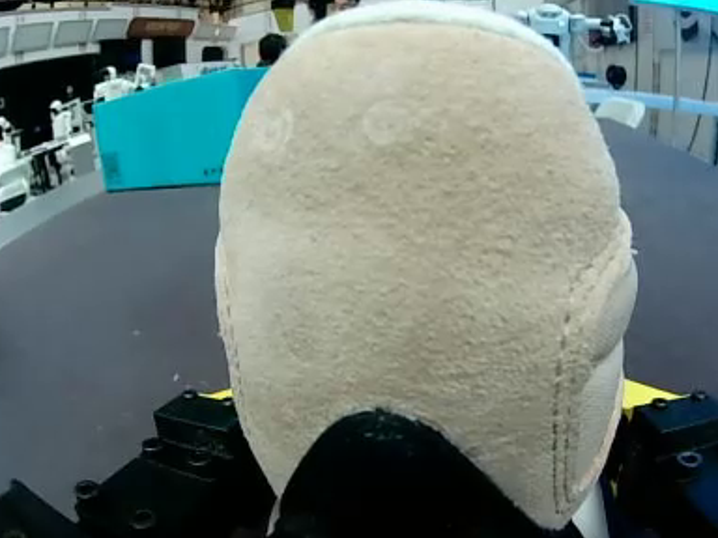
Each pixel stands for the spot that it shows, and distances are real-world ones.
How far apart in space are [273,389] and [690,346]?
0.590ft

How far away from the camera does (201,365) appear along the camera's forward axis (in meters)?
0.17

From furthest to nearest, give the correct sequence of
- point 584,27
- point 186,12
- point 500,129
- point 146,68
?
point 186,12
point 146,68
point 584,27
point 500,129

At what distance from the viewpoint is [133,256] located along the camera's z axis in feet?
0.99

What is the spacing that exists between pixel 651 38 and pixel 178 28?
7.49 metres

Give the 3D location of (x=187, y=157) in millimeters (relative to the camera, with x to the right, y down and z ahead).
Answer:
(-232, -136, 474)

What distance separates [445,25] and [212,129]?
0.47 m

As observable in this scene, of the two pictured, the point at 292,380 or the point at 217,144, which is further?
the point at 217,144

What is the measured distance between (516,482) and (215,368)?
0.15 metres

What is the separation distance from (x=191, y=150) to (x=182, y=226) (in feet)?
0.55

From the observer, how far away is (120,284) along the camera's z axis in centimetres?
25.7

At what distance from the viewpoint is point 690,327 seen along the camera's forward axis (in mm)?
142

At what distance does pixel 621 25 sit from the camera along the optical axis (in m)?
1.91

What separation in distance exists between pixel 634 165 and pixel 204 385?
519 mm

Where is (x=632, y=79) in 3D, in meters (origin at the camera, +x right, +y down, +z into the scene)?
(3.466, -2.454, 3.779)

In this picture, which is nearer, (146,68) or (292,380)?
(292,380)

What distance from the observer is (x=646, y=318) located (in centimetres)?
15.7

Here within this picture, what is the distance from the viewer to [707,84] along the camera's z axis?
2346mm

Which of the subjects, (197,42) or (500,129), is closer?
(500,129)

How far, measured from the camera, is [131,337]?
0.650 ft

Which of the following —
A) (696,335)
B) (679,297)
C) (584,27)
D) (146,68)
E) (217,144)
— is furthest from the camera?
(146,68)

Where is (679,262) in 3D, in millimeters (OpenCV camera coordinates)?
(204, 1, 195)

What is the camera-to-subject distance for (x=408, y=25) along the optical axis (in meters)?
0.04
